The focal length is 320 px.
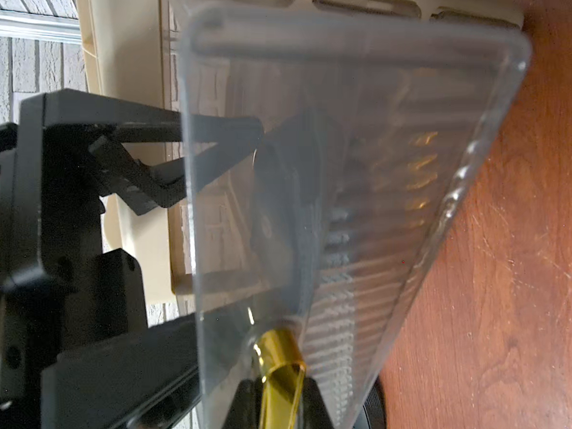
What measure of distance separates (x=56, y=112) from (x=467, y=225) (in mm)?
272

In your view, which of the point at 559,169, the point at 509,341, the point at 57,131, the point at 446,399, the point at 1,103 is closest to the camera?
the point at 57,131

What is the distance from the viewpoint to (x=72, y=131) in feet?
0.411

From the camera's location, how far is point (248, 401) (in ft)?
0.273

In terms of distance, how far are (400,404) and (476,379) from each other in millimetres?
113

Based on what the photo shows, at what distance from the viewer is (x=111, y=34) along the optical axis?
13.0 cm

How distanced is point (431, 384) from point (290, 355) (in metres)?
0.275

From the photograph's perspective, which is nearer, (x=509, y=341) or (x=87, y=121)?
(x=87, y=121)

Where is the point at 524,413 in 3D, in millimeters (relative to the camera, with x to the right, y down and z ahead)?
(164, 127, 225)

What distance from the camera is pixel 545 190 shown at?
0.670ft

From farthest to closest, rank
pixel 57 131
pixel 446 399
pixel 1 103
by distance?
pixel 1 103 > pixel 446 399 > pixel 57 131

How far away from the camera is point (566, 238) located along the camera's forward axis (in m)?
0.195

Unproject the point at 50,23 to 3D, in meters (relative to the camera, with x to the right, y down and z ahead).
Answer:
(-0.462, -0.351, 0.634)

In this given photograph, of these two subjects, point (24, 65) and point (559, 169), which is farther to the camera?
point (24, 65)

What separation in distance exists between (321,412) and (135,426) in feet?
0.214

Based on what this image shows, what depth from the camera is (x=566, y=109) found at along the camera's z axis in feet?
0.625

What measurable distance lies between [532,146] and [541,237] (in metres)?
0.054

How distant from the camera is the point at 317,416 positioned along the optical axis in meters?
0.077

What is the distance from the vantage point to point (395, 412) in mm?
356

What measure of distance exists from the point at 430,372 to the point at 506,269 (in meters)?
0.128

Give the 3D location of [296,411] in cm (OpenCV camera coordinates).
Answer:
(0.3, 5.0, 8.9)

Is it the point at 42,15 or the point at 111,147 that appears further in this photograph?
the point at 42,15

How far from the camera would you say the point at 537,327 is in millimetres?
214
